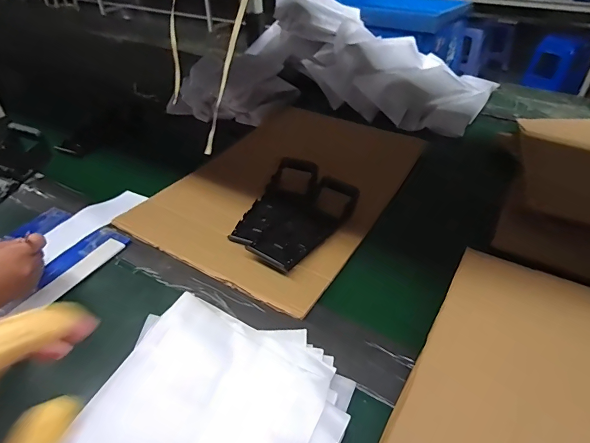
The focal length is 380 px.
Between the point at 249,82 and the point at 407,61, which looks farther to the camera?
the point at 407,61

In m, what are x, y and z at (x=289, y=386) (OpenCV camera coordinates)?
(-0.005, 0.163, 0.372)

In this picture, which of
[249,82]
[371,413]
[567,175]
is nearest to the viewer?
[371,413]

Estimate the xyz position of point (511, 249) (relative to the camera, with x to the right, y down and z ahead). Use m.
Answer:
(0.359, 0.046, 0.616)

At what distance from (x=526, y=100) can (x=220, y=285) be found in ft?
3.77

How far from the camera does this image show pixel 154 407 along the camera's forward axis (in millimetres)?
353

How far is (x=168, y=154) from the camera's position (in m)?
1.01

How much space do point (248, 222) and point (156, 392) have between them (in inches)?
12.99

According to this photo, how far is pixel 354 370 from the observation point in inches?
16.66

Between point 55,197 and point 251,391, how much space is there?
0.62 m

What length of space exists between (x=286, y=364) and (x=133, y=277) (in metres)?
0.30

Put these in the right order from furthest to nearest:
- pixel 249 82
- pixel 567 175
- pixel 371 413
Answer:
pixel 249 82 → pixel 567 175 → pixel 371 413

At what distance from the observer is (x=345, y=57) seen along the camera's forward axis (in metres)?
1.04

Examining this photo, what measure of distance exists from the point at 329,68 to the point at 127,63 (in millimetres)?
1062

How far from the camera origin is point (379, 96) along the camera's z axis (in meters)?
0.98

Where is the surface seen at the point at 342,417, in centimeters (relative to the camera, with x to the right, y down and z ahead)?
(4.6, 19.2, 36.7)

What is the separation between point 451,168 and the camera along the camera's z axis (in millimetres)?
969

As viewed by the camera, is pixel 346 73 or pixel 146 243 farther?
pixel 346 73

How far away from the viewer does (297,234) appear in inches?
23.76

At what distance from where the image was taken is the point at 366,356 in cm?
44.5

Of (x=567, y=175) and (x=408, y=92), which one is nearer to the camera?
(x=567, y=175)

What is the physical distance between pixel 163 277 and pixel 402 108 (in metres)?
0.72

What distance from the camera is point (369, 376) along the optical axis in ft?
1.40
